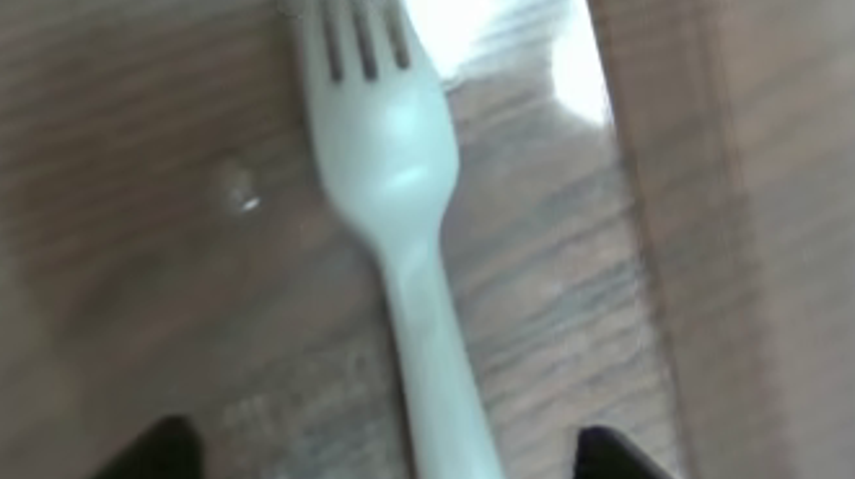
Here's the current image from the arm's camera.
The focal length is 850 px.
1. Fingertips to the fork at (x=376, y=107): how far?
Approximately 8.8 centimetres
